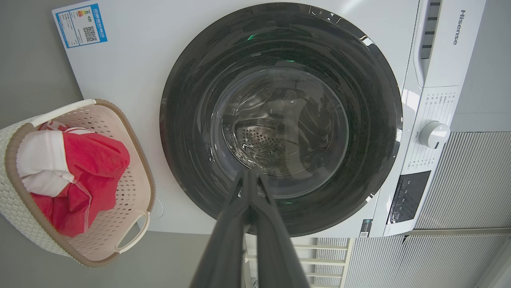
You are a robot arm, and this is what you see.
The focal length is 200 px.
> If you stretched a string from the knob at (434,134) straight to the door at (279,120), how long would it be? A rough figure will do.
The segment joining the knob at (434,134) and the door at (279,120) has a length of 29 cm.
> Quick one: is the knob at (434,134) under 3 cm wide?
No.
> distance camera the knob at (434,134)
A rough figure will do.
The knob at (434,134) lies at roughly 36 cm from the camera.
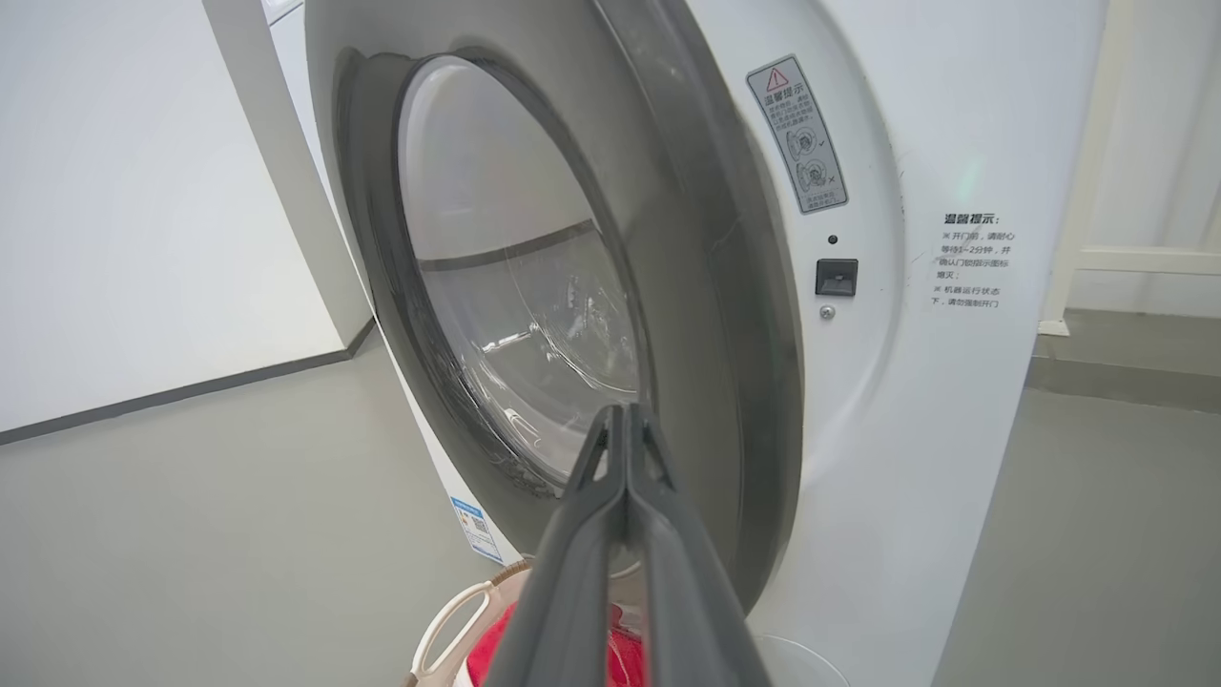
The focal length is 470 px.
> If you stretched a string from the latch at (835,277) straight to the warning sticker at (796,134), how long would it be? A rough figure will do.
The segment joining the latch at (835,277) and the warning sticker at (796,134) has a length of 8 cm.
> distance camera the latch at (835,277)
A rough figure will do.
The latch at (835,277) lies at roughly 26 cm from the camera.
